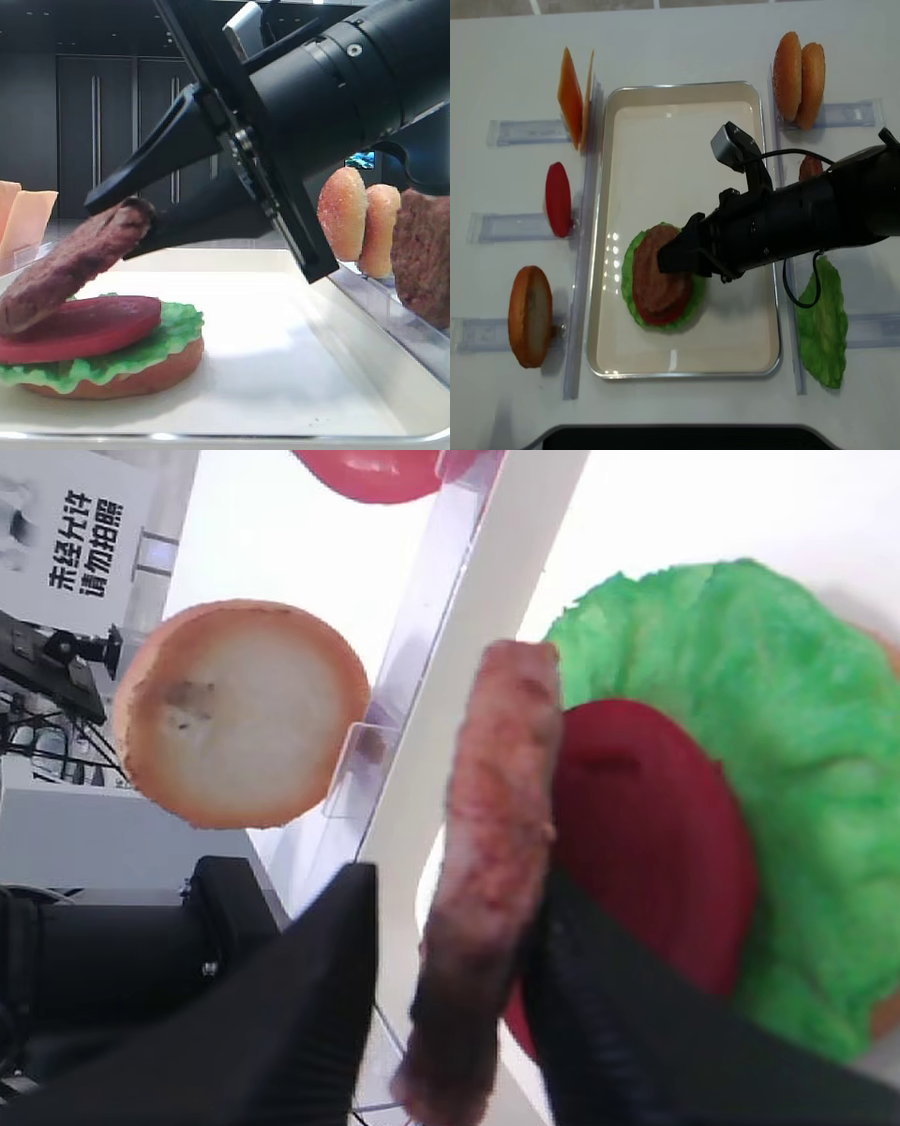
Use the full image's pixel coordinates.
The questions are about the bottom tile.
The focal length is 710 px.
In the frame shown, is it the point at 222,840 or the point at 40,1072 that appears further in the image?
the point at 222,840

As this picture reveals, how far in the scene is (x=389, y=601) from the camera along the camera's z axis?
1.002ft

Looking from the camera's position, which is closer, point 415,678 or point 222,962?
point 415,678

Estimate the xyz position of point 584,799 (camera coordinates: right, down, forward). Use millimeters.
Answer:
(31, 2, 162)

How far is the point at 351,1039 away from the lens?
100 mm

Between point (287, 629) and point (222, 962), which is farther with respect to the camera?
point (222, 962)

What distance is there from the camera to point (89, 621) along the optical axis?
2.293m

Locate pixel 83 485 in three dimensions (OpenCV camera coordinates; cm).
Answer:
(-116.8, -96.4, 224.2)

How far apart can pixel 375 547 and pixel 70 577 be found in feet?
7.638

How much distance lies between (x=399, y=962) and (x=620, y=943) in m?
0.172

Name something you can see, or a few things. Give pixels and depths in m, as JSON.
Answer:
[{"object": "patty", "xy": [491, 875], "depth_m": 0.098}]

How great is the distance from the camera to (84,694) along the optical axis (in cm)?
100.9

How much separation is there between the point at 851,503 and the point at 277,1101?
15.6cm

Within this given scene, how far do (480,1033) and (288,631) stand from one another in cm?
19.7

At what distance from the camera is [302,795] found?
294 millimetres

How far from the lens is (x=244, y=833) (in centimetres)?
91.3

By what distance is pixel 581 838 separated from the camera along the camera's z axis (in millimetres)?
161

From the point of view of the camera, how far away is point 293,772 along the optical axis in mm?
287
